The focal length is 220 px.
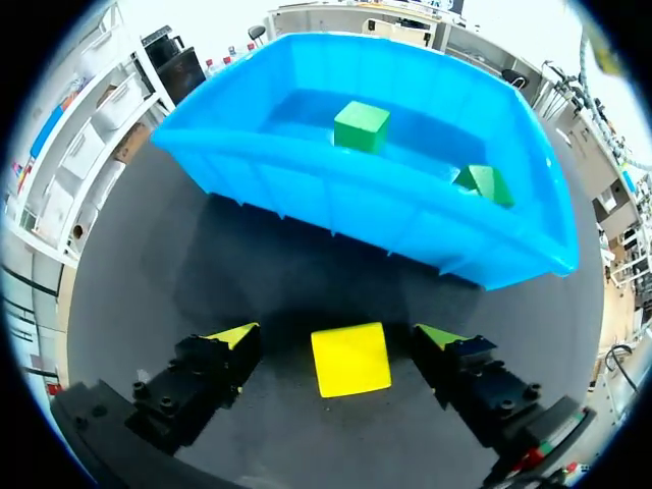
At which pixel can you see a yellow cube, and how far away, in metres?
(349,357), 0.080 metres

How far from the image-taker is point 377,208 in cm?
8.2

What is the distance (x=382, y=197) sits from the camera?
0.07 metres

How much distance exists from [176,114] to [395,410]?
21.5cm

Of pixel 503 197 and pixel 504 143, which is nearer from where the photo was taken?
pixel 503 197

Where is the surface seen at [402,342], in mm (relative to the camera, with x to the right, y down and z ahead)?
(38, 53, 109)

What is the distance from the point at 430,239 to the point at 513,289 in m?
0.10

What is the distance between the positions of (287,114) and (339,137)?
76mm

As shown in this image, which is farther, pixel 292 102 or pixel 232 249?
pixel 292 102

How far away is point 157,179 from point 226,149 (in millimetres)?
170

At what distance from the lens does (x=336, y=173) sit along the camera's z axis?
6.8cm

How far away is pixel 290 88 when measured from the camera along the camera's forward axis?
172 mm

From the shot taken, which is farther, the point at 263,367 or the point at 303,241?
the point at 303,241

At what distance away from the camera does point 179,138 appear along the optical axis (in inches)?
2.93

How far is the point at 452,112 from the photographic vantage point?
0.485 feet

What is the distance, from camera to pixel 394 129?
0.514 feet

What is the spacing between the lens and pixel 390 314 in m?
0.12

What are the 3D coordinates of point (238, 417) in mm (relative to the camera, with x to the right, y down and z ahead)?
(-60, 105, 92)
